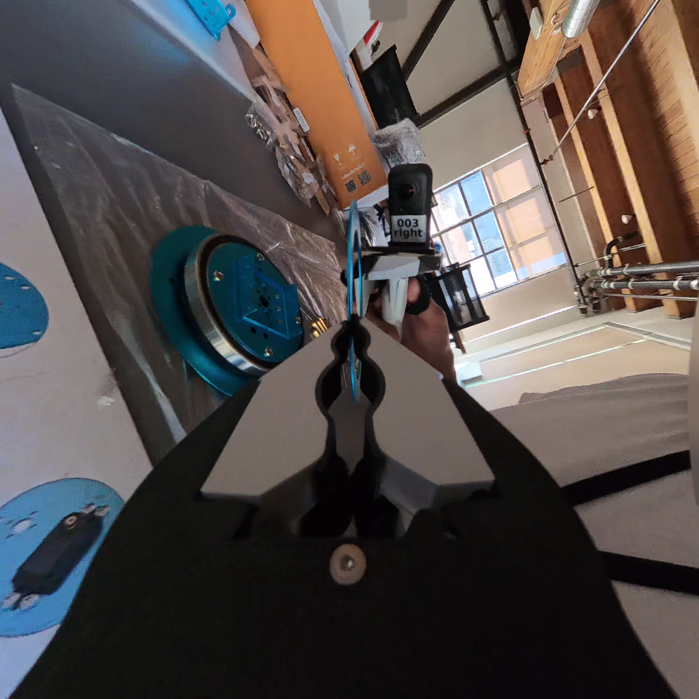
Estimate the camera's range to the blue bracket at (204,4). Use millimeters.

roughly 277 millimeters

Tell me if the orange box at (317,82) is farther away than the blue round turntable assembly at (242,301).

yes

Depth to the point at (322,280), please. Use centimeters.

roughly 35.2 centimeters

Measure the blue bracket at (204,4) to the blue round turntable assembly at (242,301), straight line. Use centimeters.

roughly 30.2 centimeters

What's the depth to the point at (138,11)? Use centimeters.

roughly 21.7 centimeters

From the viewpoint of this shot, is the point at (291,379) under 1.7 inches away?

no

